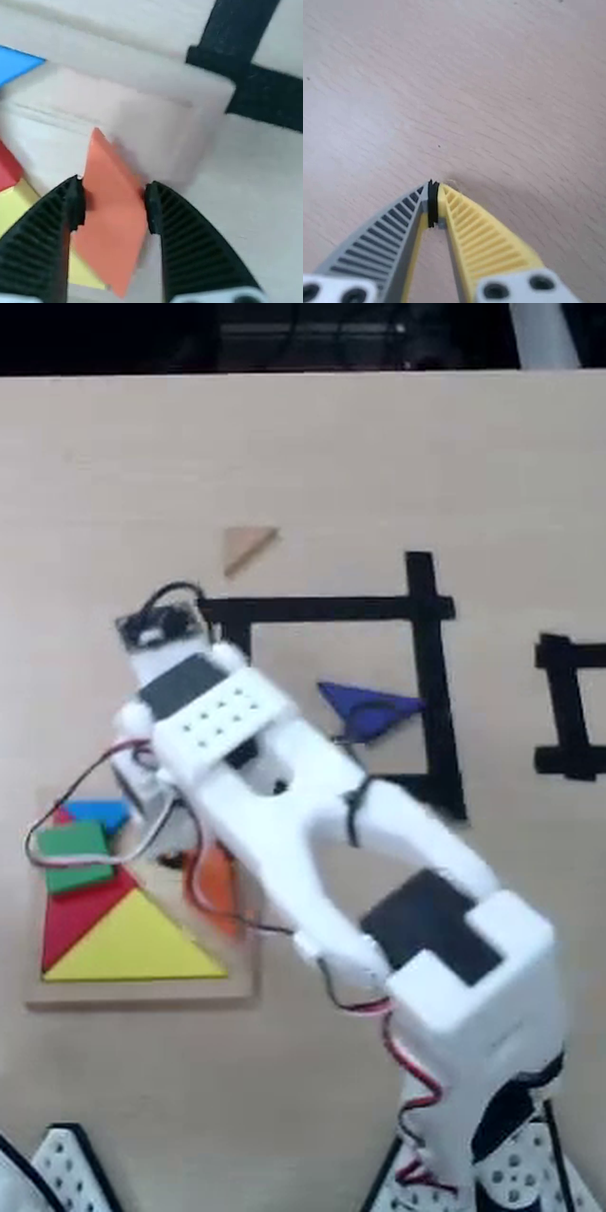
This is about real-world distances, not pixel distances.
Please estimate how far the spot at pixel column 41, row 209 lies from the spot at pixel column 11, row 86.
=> Approximately 4 centimetres
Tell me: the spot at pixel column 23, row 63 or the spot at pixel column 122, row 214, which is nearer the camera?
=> The spot at pixel column 23, row 63
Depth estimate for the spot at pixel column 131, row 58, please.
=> Approximately 11 centimetres
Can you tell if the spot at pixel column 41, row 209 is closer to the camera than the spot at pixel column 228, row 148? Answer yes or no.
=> Yes
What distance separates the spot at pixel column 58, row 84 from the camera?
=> Approximately 12 centimetres
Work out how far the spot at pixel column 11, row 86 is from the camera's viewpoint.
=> Approximately 12 centimetres
